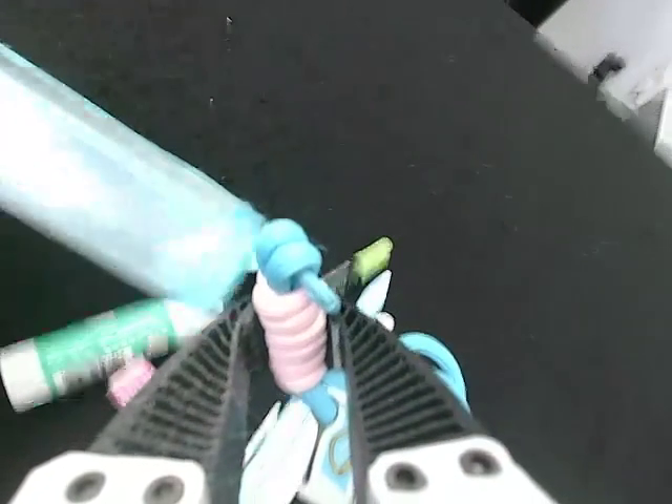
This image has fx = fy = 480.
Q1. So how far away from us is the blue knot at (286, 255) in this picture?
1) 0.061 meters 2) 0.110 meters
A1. 2)

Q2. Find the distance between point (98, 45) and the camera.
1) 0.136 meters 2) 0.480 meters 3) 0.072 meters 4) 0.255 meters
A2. 4)

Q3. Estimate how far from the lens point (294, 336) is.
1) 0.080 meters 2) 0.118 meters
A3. 2)

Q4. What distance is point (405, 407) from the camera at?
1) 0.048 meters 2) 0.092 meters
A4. 2)

